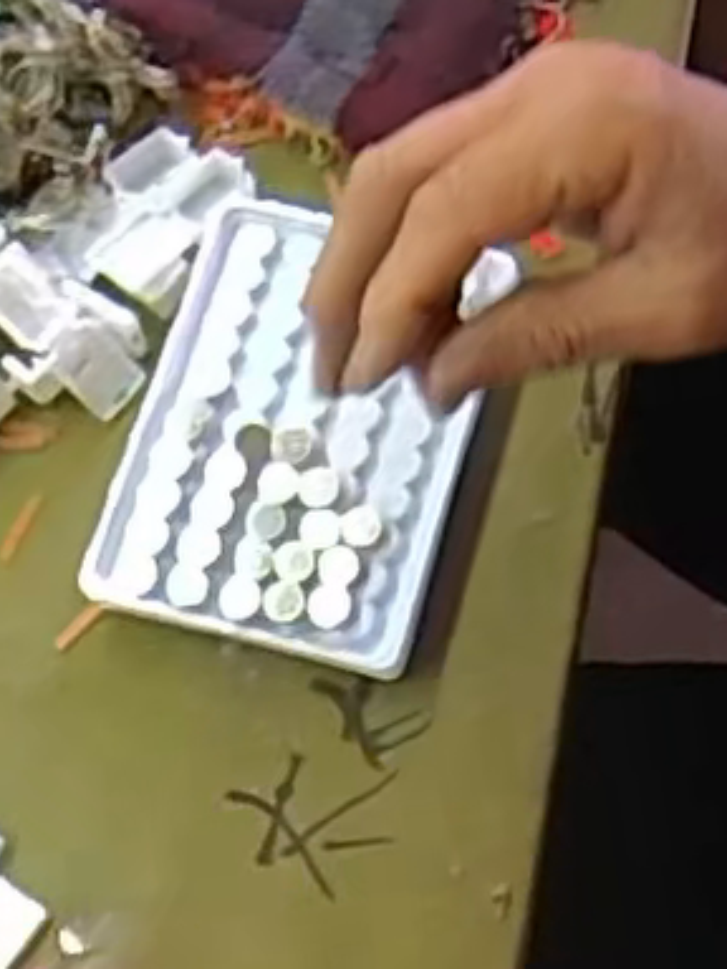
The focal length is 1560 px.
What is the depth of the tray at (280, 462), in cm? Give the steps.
Endpoints: (323, 212), (203, 631)
Real size: about 12.5 cm
Size in pixels = sqrt((323 - 203)^2 + (631 - 212)^2) = 436 px
Depth = focal length * real size / size in pixels = 1560 * 12.5 / 436 = 44.7 cm
